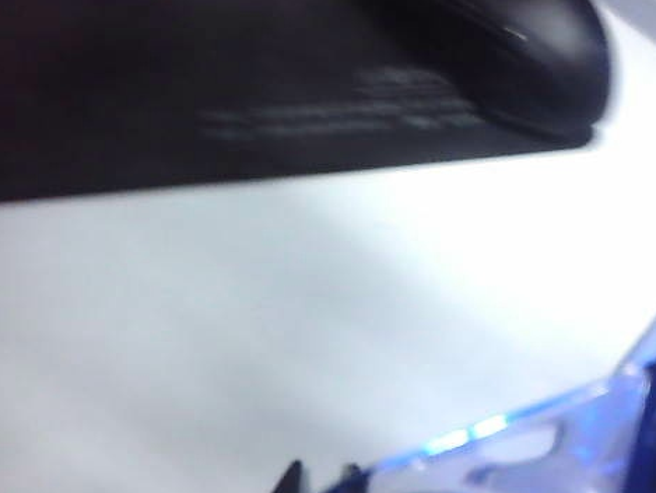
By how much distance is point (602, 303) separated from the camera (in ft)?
0.712

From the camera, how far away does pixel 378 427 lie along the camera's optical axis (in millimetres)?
182

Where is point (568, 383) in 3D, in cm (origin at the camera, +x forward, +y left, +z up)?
(20.0, -7.7, -4.4)

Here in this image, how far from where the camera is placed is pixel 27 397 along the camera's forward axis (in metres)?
0.170

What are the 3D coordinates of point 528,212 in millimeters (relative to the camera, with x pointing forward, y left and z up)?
(228, -74, 13)

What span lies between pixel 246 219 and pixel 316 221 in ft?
0.074

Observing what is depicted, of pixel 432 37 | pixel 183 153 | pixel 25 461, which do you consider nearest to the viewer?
pixel 25 461

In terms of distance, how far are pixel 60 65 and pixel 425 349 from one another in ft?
0.495

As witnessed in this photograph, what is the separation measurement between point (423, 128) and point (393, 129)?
12mm

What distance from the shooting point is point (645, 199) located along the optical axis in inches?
9.58

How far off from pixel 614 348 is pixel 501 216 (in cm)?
5.9

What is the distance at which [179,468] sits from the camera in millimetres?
168

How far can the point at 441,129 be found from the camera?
23.8 cm

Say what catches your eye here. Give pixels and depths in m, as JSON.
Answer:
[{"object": "black mouse", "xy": [530, 23], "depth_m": 0.225}]

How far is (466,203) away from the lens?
0.737ft

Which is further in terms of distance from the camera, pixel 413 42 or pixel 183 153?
pixel 413 42

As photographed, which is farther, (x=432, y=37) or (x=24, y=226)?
(x=432, y=37)

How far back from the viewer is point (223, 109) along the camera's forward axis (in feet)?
0.727
